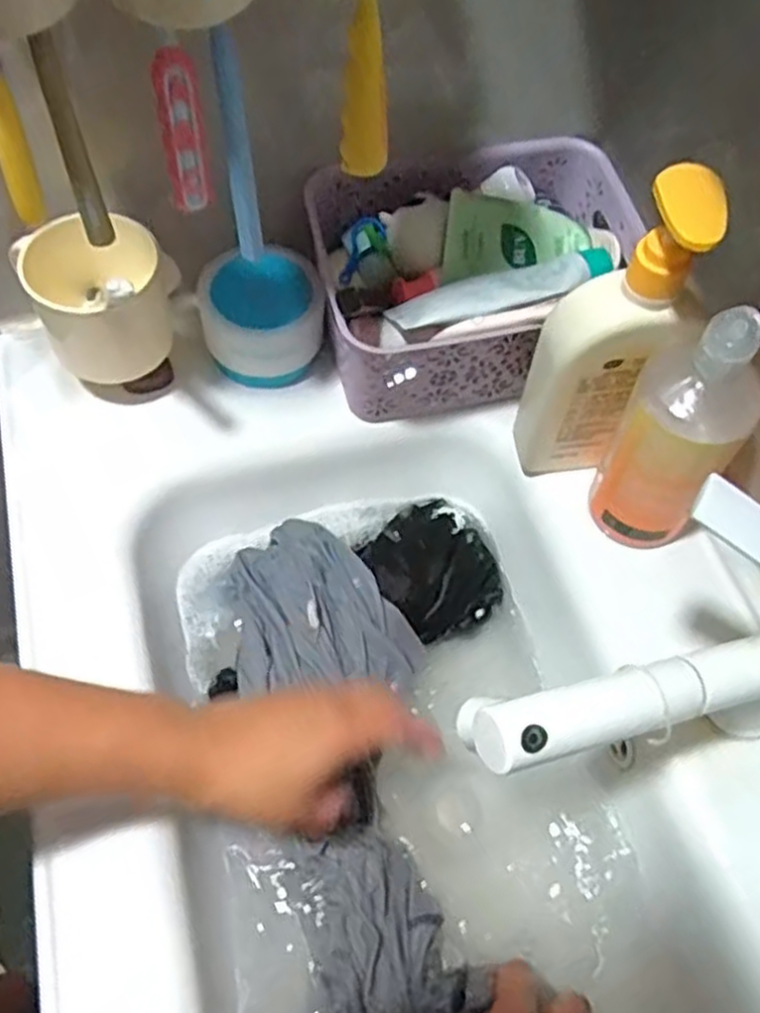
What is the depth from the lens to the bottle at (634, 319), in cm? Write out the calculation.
Opposite edges: (721, 179), (520, 466)
Physical span across the view ~ 21.1 cm
Apparent span = sqrt((721 - 520)**2 + (466 - 179)**2) = 350 px
Focal length ~ 780 px
Distance = focal length * physical span / apparent span = 780 * 21.1 / 350 = 47.0 cm
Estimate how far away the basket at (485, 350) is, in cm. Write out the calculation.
Opposite edges: (323, 284), (645, 230)
Physical span across the view ~ 24.3 cm
Apparent span = sqrt((645 - 323)**2 + (284 - 230)**2) = 326 px
Distance = focal length * physical span / apparent span = 780 * 24.3 / 326 = 58.1 cm
